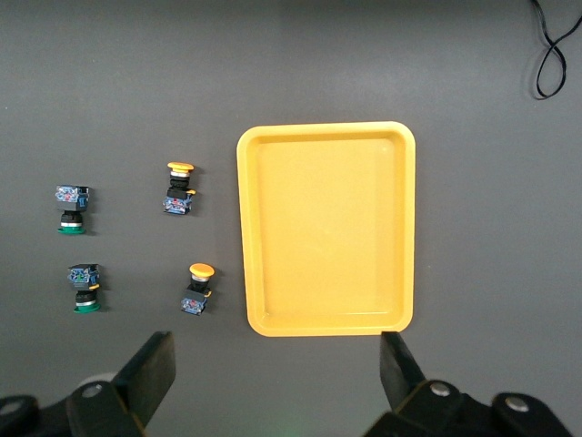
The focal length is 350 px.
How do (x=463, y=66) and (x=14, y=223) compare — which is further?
(x=14, y=223)

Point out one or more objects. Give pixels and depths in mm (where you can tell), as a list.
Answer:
- black cable [555,54]
- yellow tray [327,236]: 570 mm

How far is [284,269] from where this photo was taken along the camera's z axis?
58.2 centimetres

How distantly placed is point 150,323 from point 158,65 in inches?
16.99

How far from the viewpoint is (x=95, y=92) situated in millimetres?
556

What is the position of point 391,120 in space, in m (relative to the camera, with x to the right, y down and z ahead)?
(0.150, -0.152, 0.539)

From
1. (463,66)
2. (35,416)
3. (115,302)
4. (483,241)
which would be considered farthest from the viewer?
(115,302)

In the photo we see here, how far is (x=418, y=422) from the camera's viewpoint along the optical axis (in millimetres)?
85

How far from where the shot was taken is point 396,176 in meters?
0.548

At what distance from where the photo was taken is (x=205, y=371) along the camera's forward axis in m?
0.626

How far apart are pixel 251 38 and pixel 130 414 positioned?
549 mm

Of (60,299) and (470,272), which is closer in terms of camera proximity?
(470,272)

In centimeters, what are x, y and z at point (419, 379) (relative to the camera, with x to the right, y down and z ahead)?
(4.1, 5.2, 11.4)

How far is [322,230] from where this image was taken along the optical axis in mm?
569

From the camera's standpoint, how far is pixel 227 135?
1.823 ft

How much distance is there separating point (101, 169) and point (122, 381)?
546 mm

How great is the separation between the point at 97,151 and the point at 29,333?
14.16 inches

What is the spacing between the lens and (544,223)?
0.554 m
